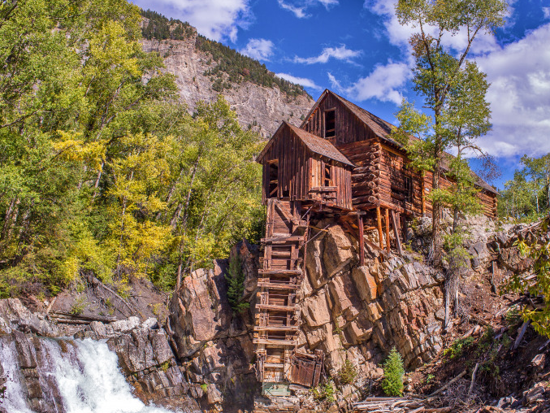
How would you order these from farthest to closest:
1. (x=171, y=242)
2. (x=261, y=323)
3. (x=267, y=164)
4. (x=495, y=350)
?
(x=171, y=242)
(x=267, y=164)
(x=261, y=323)
(x=495, y=350)

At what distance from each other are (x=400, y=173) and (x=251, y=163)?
1693cm

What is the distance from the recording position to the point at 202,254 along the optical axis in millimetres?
34515

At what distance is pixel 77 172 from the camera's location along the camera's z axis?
95.9 feet

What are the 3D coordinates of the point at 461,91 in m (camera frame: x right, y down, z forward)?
(11.04, -6.81, 28.35)

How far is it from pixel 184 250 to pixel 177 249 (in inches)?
25.8

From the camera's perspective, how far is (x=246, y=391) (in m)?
25.9

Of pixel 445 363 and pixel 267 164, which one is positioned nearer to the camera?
pixel 445 363

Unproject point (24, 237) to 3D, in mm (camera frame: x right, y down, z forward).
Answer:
(-13680, 1758, 27734)

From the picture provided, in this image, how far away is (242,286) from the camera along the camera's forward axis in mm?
27688

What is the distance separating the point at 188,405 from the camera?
2517 centimetres

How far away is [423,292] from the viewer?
82.1 ft

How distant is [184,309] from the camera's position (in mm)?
27434

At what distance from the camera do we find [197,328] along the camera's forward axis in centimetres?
2680

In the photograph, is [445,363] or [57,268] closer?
[445,363]

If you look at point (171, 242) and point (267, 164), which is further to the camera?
point (171, 242)

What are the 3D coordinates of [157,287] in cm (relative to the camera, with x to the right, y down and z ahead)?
(-796, 553, 3351)

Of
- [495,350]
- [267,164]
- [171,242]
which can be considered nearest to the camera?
[495,350]

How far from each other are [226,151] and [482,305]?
21796 millimetres

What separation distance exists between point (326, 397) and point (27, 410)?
1308 centimetres

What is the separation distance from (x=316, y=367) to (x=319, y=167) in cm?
1077

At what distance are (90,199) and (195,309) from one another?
37.6ft

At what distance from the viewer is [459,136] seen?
27861 millimetres
